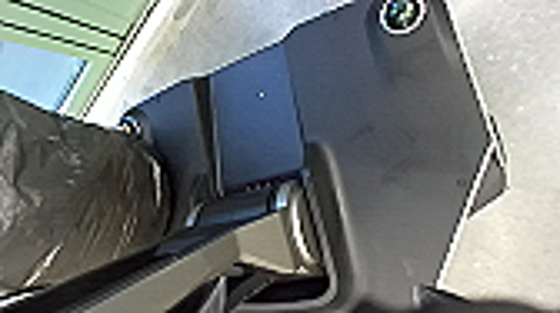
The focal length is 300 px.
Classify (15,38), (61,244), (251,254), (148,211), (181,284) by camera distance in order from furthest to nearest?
(15,38)
(148,211)
(61,244)
(251,254)
(181,284)

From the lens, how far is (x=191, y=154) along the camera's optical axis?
0.56 metres

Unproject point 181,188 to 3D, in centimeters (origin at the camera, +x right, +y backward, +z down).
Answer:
(-18.0, -55.9, 5.9)

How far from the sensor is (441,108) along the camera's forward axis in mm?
397

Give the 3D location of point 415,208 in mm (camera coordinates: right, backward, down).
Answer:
(179, -397, 69)

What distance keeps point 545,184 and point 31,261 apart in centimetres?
84.2

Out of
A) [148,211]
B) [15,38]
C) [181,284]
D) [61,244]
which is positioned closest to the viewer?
[181,284]

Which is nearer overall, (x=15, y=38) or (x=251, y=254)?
(x=251, y=254)

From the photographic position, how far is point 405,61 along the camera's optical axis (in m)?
0.41

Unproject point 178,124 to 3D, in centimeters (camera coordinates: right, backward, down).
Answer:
(-19.3, -57.9, -6.0)

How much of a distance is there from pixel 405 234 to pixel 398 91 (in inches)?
7.63

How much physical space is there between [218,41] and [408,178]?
0.64 m

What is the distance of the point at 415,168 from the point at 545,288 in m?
0.42

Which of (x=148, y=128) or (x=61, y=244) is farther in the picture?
(x=148, y=128)

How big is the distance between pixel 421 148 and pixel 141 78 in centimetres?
82.3

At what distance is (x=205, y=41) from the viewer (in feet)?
2.76

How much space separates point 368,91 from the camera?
16.91 inches

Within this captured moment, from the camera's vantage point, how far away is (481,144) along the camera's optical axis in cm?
38.5

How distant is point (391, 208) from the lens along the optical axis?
0.40m

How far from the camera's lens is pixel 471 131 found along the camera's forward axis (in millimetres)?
388

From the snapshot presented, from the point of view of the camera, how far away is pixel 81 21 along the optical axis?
3.271 ft

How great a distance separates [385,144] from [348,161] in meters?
0.06
